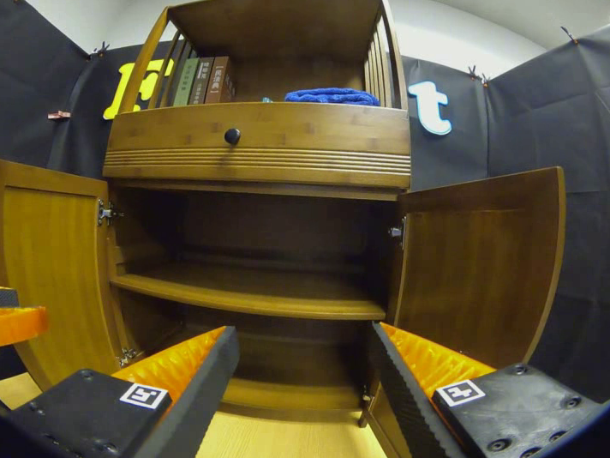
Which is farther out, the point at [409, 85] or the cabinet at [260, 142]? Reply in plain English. It would be the point at [409, 85].
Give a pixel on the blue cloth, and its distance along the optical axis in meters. [331, 96], 0.473 m
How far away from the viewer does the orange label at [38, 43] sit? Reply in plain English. I can't tell, because I don't see any orange label.
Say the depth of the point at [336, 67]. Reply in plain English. Its depth is about 0.769 m.
